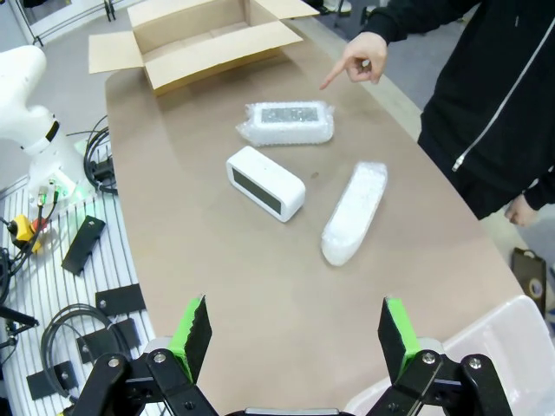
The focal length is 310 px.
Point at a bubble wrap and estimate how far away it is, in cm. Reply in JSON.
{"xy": [345, 230], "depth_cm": 42.9}
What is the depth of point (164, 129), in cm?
64.1
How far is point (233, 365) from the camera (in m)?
0.413
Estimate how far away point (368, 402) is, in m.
0.322
